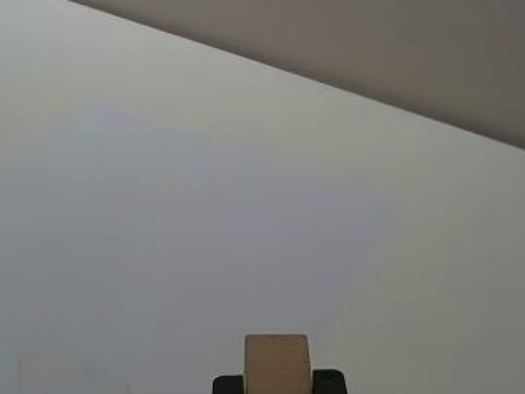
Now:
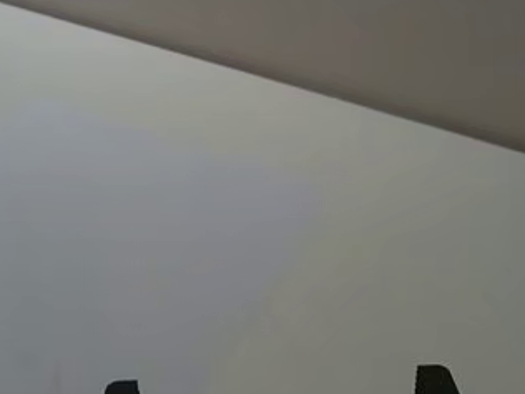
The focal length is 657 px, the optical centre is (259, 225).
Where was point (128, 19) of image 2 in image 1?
[189, 20]
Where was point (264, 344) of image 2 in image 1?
hidden
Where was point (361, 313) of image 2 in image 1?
[437, 339]
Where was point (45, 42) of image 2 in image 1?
[105, 41]
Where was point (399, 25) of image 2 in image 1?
[474, 36]
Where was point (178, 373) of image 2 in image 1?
out of view
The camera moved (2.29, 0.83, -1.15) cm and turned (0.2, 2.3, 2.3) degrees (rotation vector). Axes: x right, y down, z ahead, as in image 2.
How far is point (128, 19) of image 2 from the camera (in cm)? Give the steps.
Same point in image 1: (189, 20)
Lens distortion: small
Corrected for the turn = (189, 20) rotated by (-0.2, -2.3, -2.3) degrees = (154, 25)
Disparity in x = 154 - 128 = 26 px
Pixels from centre = 154 - 259 = -105 px
Depth = (focal length · move right - pixels from centre · move ahead) / disparity = (657 · 2.29 - (-105) · (-1.15)) / 26 = (1504.53 - 120.75) / 26 = 1383.78 / 26 = 53.2 cm
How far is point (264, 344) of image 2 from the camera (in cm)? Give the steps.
Same point in image 1: hidden, so can't triangulate
Depth ≈ 29.4 cm
